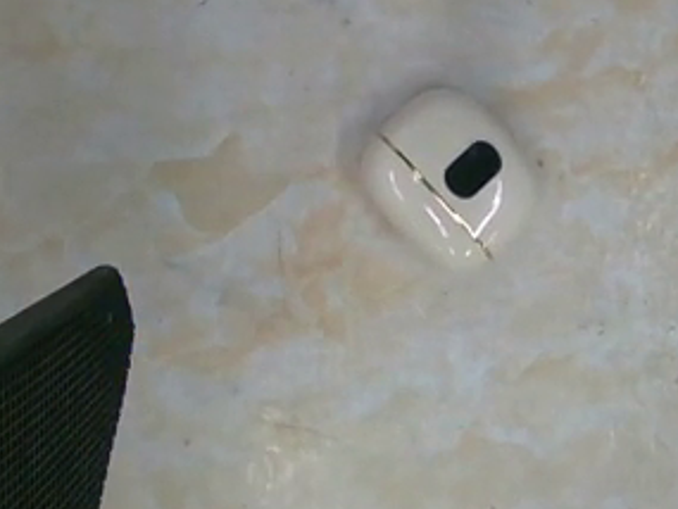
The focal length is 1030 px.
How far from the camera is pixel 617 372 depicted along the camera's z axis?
0.349 metres

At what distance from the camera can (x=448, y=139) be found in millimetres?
309

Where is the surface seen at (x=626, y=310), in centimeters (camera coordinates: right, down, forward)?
(9.8, 1.9, 34.6)

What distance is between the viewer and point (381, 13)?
32.4 centimetres

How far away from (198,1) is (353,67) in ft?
0.171

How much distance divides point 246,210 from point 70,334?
0.681 ft

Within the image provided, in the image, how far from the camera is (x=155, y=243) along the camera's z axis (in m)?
0.330

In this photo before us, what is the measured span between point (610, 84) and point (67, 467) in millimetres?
252

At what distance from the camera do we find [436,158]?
30.9cm

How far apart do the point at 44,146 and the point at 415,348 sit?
13.3cm

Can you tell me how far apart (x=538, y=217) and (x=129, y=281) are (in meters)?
0.133

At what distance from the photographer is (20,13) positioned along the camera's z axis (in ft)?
1.037

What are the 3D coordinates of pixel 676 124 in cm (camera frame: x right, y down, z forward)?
(11.4, -4.4, 33.7)

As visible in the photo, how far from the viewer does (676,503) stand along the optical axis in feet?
1.175

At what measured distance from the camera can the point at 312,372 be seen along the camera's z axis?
1.117 feet

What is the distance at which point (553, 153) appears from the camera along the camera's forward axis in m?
0.335

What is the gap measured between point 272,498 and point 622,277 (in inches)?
5.39

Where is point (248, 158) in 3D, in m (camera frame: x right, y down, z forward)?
(-0.028, -0.031, 0.328)
